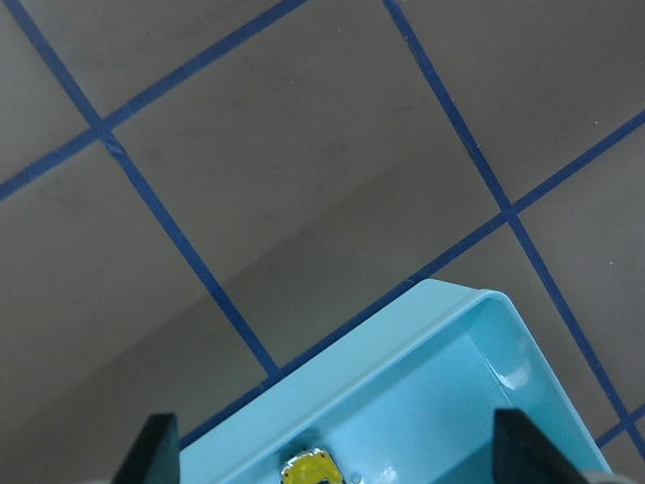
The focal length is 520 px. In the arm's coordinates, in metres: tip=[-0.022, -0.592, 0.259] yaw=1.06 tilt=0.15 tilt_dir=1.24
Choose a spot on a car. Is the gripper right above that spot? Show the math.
Car: at (311, 477)
Where the gripper would land: (262, 286)
Offset right in the picture ≈ 0.035 m
Offset up in the picture ≈ -0.151 m
Picture right, in the arm's axes = (cos(yaw), sin(yaw)) = (cos(1.06), sin(1.06)) = (0.489, 0.872)
Picture up, in the arm's axes = (-sin(yaw), cos(yaw)) = (-0.872, 0.489)
Move = offset right * picture right + offset up * picture up = 0.035 * (0.489, 0.872) + (-0.151) * (-0.872, 0.489) = (0.149, -0.043) m
Goal = tip + move = (-0.022, -0.592) + (0.149, -0.043) = (0.127, -0.635) m
Distance to move = sqrt(0.149^2 + (-0.043)^2) = 0.155 m
Lined up (within 0.02 m)? 0.155 >= 0.02, so no
